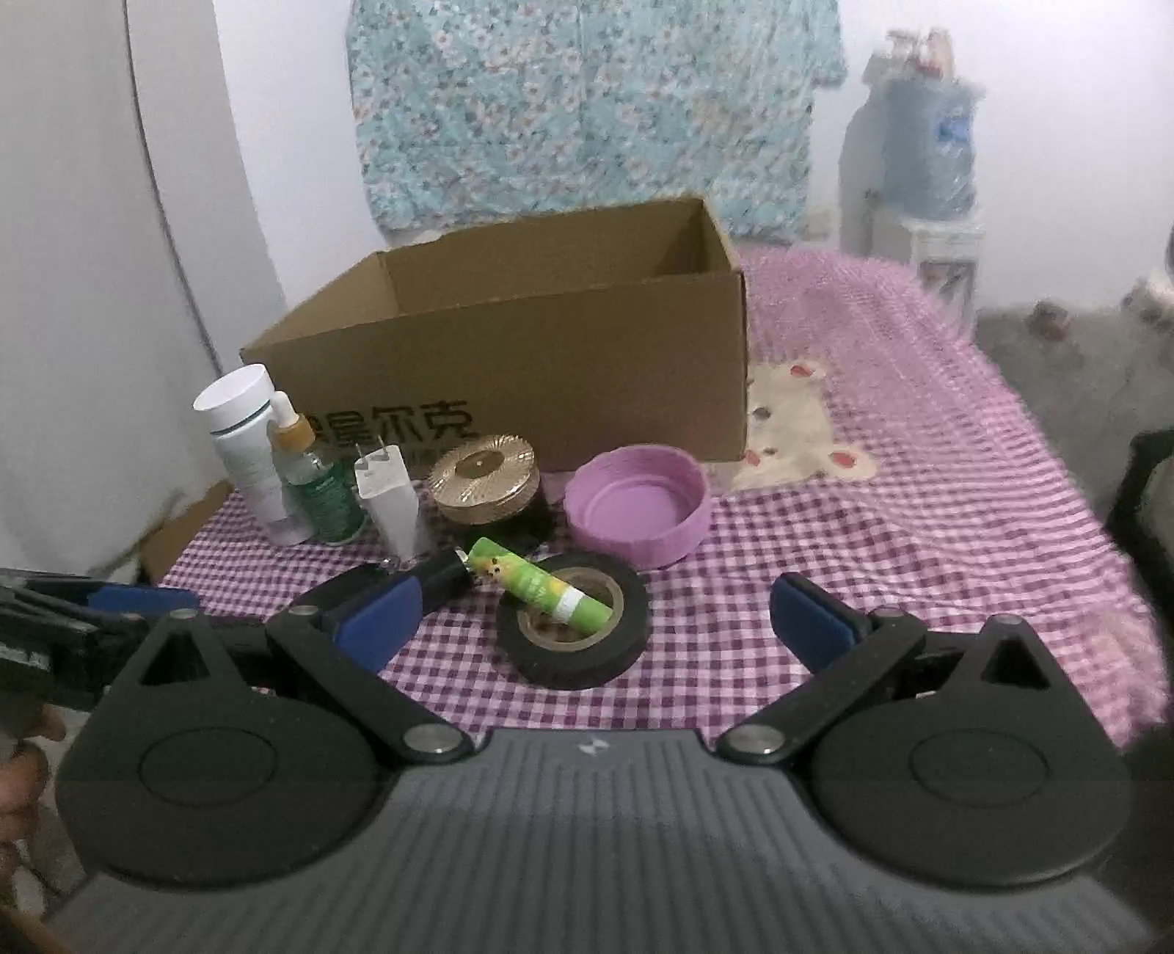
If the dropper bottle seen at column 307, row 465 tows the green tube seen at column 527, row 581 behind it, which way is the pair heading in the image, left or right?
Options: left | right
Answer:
left
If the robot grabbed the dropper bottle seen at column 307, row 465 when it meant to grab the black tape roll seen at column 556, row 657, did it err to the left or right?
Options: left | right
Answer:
left
